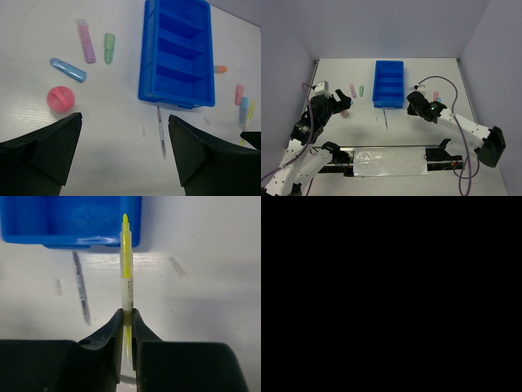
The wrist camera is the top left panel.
How far must the end effector move forward until its tips are level with the grey pen near (160, 131)?
=> 133 mm
Would you need to slide right to line up with the grey pen near (160, 131)?
=> yep
